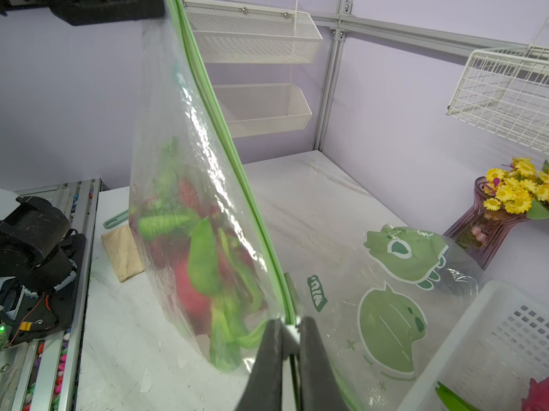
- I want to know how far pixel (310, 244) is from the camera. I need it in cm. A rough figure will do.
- around 54 centimeters
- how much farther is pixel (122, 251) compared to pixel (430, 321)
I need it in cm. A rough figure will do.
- around 16 centimeters
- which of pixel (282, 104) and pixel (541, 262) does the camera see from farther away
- pixel (282, 104)
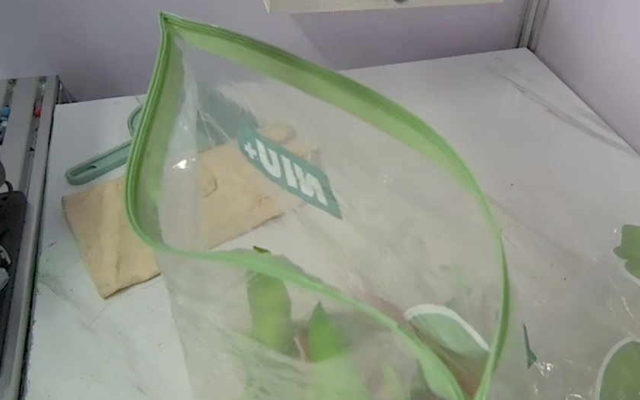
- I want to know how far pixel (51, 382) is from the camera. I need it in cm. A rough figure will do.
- around 48 centimeters
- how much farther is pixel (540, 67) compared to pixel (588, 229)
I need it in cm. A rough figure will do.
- around 26 centimeters
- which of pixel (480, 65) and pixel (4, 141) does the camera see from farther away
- pixel (480, 65)
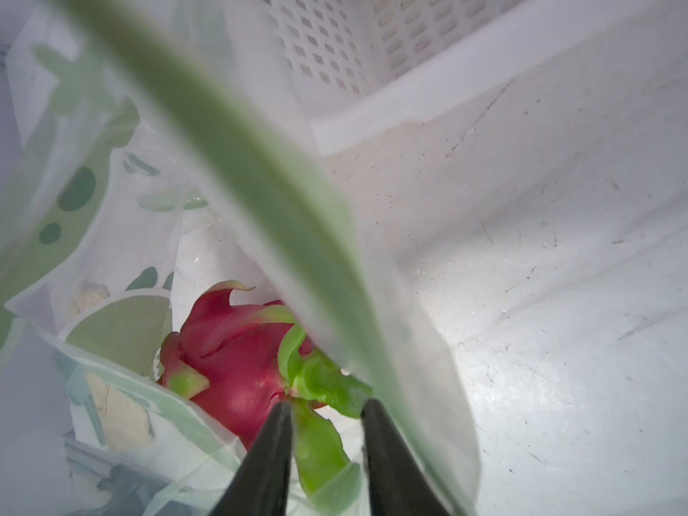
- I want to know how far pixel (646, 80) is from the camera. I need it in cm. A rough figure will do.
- around 15 centimeters
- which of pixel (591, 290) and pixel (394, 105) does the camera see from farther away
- pixel (591, 290)
